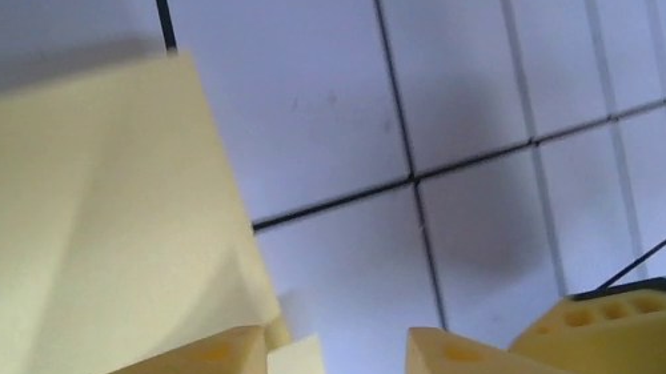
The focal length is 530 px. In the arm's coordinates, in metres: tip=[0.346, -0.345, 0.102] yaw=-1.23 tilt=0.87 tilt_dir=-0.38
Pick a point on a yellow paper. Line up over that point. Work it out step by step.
Yellow paper: at (79, 242)
Spot straight below the gripper: (153, 303)
Gap right in the image ~ -0.023 m
Gap up in the image ~ 0.019 m
Image right, in the arm's axes = (cos(yaw), sin(yaw)) = (cos(-1.23), sin(-1.23)) = (0.334, -0.942)
Image up, in the arm's axes = (-sin(yaw), cos(yaw)) = (0.942, 0.334)
Move = gap right * image right + gap up * image up = -0.023 * (0.334, -0.942) + 0.019 * (0.942, 0.334) = (0.010, 0.028) m
New position = tip + move = (0.346, -0.345) + (0.010, 0.028) = (0.356, -0.317) m
Length of the move = sqrt(0.010**2 + 0.028**2) = 0.030 m
Lined up before moving (within 0.02 m)? 0.030 >= 0.02, so no
